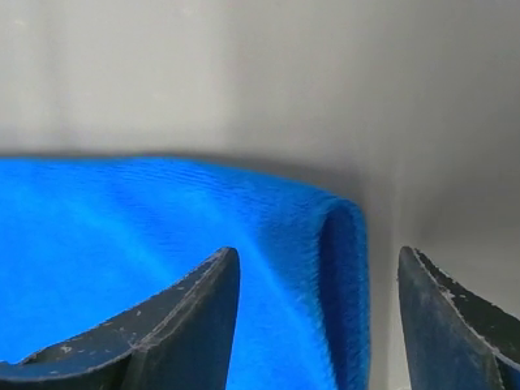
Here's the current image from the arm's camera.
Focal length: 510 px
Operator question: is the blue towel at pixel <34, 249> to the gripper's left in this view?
Yes
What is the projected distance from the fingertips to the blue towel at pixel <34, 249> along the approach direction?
Roughly 0.050 meters
